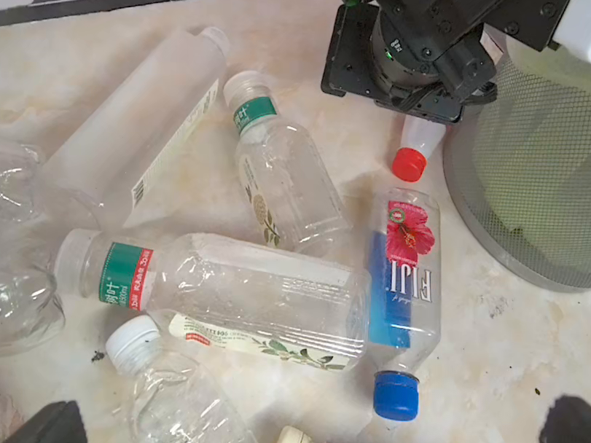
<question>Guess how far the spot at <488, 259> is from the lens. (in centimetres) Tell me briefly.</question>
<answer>Around 46.9 cm.</answer>
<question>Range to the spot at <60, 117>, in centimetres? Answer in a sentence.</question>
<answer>Its depth is about 40.6 cm.</answer>
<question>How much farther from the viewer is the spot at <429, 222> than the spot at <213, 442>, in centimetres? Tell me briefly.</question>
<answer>Something like 6.8 cm.</answer>
